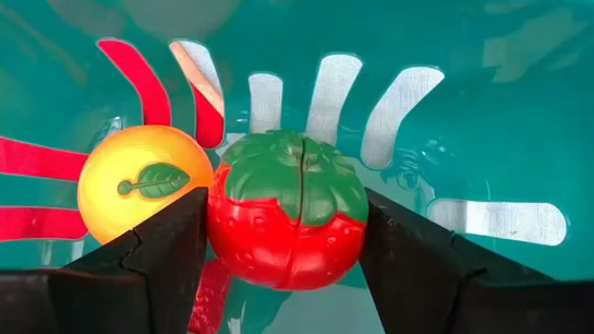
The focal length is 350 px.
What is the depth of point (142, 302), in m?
0.055
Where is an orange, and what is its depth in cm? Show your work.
Location: (146, 165)
Edges: (79, 205), (194, 141)
Apparent size = sqrt((194 - 79)^2 + (205 - 141)^2) = 132 px
Actual size ≈ 4.8 cm
Depth = focal length * actual size / apparent size = 350 * 4.8 / 132 = 12.7 cm
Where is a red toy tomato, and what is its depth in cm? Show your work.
Location: (287, 199)
Edges: (209, 198), (365, 224)
Apparent size = sqrt((365 - 209)^2 + (224 - 198)^2) = 158 px
Actual size ≈ 3.9 cm
Depth = focal length * actual size / apparent size = 350 * 3.9 / 158 = 8.6 cm
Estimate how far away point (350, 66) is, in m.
0.118
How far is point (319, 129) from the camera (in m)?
0.163
